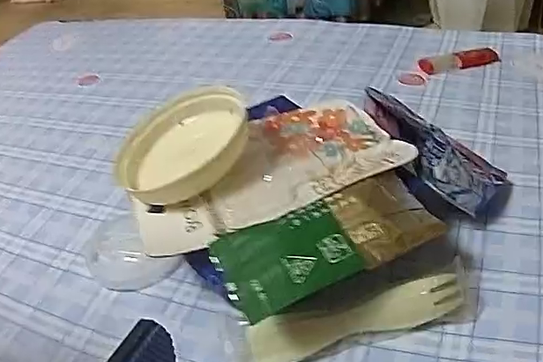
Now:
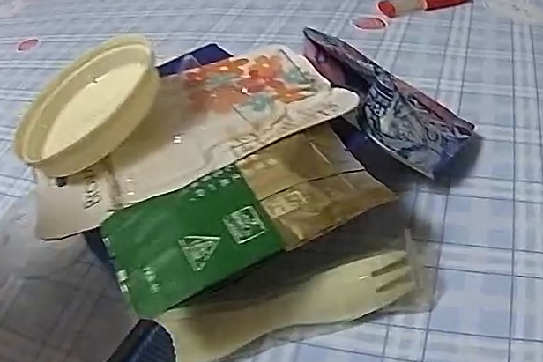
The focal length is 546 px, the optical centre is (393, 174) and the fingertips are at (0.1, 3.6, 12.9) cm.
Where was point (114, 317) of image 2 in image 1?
[207, 324]
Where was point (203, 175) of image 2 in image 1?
[295, 208]
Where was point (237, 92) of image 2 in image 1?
[311, 140]
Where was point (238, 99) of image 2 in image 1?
[313, 146]
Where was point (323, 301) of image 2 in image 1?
[390, 312]
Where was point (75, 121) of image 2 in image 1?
[170, 158]
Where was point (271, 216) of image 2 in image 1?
[355, 242]
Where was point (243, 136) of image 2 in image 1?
[321, 178]
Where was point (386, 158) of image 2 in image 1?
[438, 199]
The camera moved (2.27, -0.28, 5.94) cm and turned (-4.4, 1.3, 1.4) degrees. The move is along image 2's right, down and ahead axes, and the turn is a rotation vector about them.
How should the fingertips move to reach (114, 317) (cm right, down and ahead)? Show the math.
Same point in image 1: (207, 324)
Lens distortion: too large to triangulate
Estimated depth ≈ 22.5 cm
Right of the camera ≈ -13.1 cm
Down from the camera ≈ 6.7 cm
Offset = (right, down, depth) - fingertips = (-13.1, 6.7, 22.5) - (0.1, 3.6, 12.9) = (-13.2, 3.1, 9.6) cm
Would closing now pinch that exact spot? no
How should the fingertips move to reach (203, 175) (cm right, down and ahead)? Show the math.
Same point in image 1: (295, 208)
Lens distortion: small
Corrected for the turn = (295, 208) rotated by (4.4, -1.3, -1.4) degrees = (283, 169)
Disparity in x = 283 - 203 = 80 px
Pixels from centre = 283 - 393 = -110 px
Depth = (focal length * move right - pixels from centre * move ahead) / disparity = (546 * 2.27 - (-110) * 5.94) / 80 = (1239.42 - (-653.4)) / 80 = 1892.82 / 80 = 23.7 cm
Right of the camera ≈ -8.6 cm
Down from the camera ≈ 0.0 cm
Offset = (right, down, depth) - fingertips = (-8.6, 0.0, 23.7) - (0.1, 3.6, 12.9) = (-8.7, -3.6, 10.8) cm
Would closing now pinch that exact spot? no
